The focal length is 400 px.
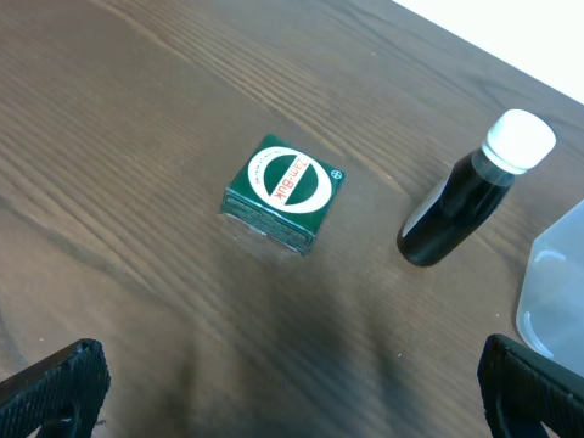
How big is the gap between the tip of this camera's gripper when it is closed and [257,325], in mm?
129

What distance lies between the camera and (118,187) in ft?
0.818

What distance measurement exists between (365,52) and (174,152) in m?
0.273

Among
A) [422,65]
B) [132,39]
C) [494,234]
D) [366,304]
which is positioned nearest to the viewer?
[366,304]

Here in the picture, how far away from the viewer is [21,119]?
0.259 m

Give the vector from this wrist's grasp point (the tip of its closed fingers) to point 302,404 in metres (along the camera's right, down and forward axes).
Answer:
(0.008, 0.061, 0.107)

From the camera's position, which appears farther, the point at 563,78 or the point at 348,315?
the point at 563,78

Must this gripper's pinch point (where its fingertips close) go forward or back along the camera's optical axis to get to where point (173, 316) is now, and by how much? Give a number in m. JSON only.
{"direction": "forward", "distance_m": 0.116}

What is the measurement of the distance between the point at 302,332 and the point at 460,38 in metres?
0.500

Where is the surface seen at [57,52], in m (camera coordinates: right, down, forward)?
(-0.186, -0.131, 0.307)

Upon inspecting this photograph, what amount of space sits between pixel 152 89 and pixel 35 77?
0.270ft

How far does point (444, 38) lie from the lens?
1.735 ft

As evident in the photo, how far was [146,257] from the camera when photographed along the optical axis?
0.743ft

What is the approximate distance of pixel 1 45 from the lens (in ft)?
0.969

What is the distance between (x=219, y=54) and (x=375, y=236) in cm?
22.4

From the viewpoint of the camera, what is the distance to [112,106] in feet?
0.950

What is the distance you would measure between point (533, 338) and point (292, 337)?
0.167m

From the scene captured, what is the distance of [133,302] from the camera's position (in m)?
0.209

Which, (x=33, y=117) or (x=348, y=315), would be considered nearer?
(x=348, y=315)

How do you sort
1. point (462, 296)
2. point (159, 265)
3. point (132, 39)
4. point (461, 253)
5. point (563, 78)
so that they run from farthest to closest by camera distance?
point (563, 78)
point (132, 39)
point (461, 253)
point (462, 296)
point (159, 265)

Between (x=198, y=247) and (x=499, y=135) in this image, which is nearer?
(x=499, y=135)

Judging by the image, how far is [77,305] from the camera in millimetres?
200

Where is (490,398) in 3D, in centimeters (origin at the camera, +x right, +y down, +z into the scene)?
(4.6, 4.2, 9.1)

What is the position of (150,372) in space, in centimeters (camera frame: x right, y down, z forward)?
(-7.0, 7.5, 19.1)

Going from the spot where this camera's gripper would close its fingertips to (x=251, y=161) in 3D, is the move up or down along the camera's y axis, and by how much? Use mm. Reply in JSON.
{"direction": "up", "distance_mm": 72}

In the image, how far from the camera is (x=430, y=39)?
51.4 centimetres

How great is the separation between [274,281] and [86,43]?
0.846ft
